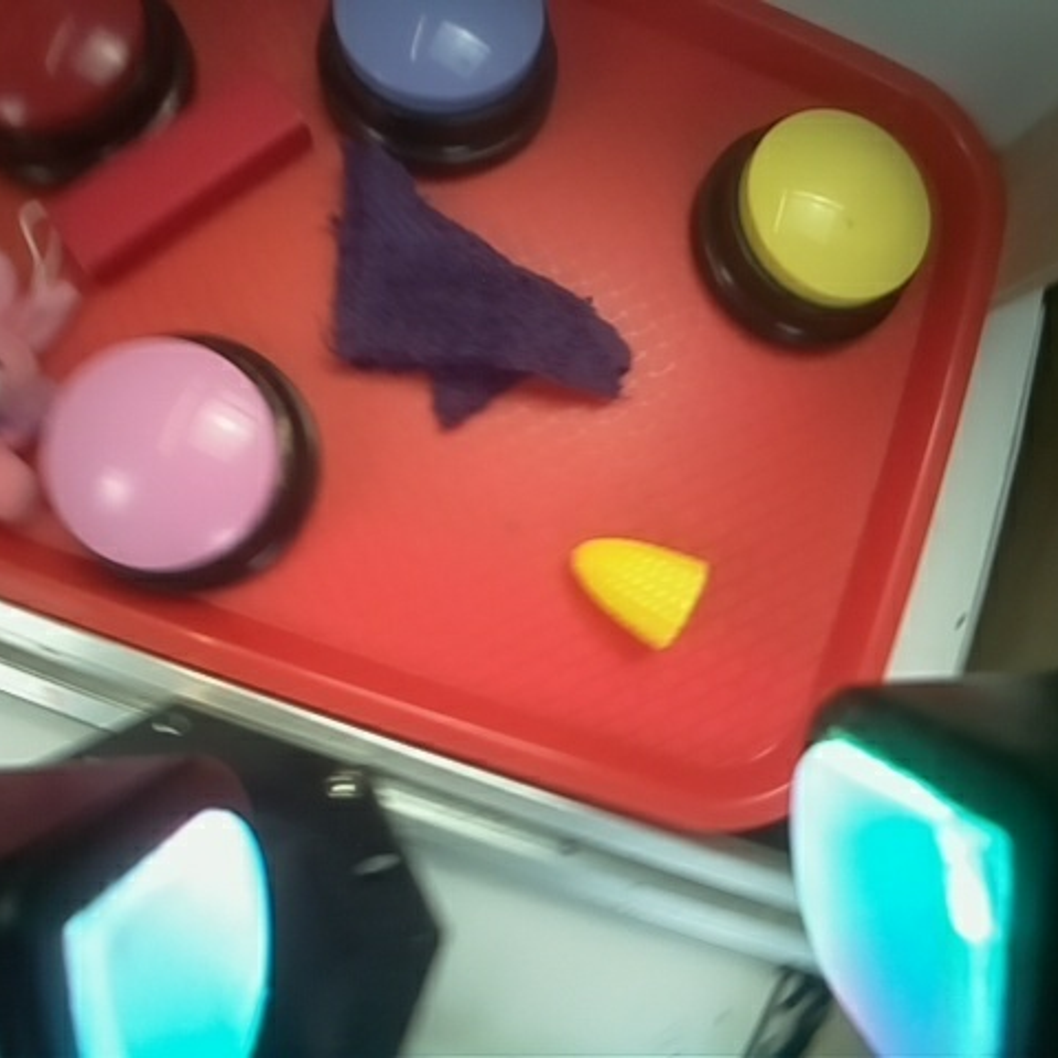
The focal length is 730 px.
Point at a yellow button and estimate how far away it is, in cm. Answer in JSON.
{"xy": [832, 210], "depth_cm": 23.6}
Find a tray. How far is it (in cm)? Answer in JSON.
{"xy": [534, 706], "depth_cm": 25.4}
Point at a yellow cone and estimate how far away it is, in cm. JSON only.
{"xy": [640, 591], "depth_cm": 23.4}
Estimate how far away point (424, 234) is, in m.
0.242
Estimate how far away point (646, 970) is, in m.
0.254
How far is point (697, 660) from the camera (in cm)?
26.3
